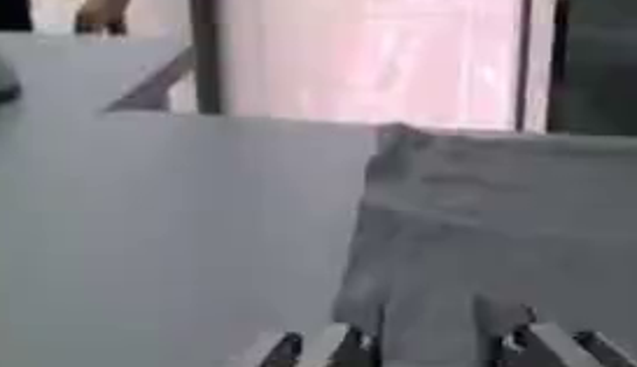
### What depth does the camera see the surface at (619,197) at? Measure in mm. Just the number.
407

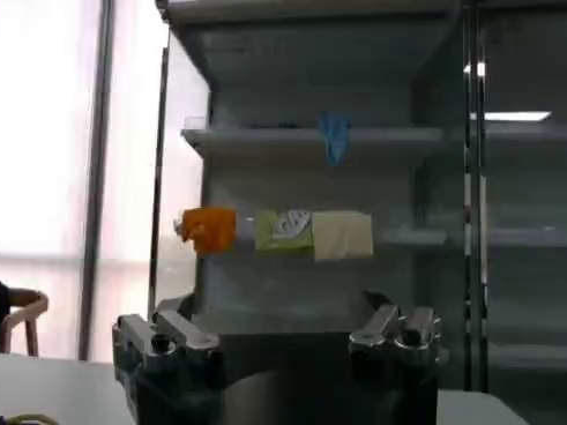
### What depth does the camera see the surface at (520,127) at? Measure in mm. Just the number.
1163

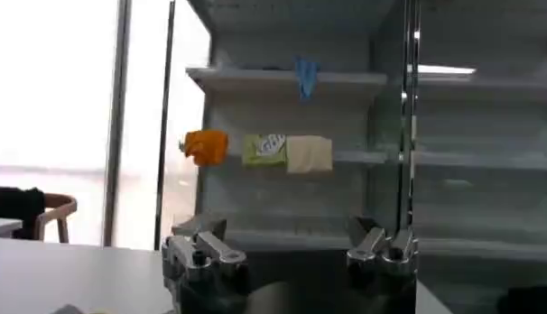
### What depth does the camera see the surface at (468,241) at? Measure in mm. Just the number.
1205

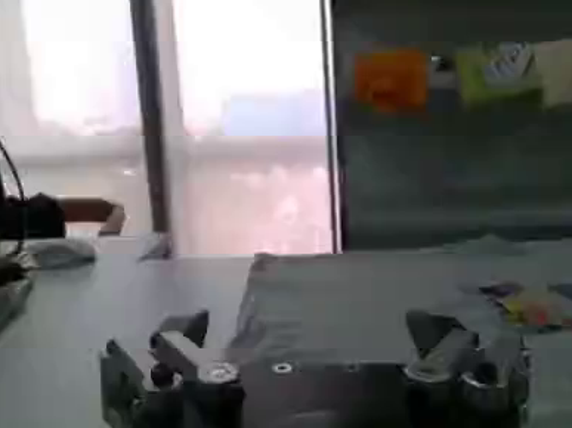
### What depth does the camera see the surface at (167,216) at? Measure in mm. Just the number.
1950

